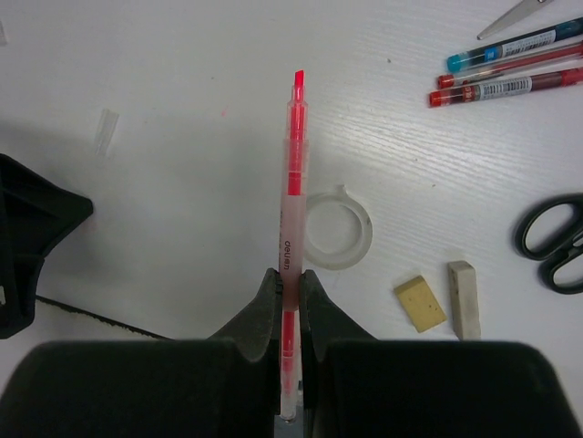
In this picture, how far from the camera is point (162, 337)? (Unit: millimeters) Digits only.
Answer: 279
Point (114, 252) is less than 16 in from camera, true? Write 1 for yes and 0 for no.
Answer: 1
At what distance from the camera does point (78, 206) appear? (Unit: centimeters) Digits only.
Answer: 24.8
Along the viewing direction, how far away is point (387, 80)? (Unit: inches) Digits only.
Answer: 9.0
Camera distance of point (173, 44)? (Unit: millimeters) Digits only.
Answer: 241
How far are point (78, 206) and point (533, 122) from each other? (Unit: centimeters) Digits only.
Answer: 30.6
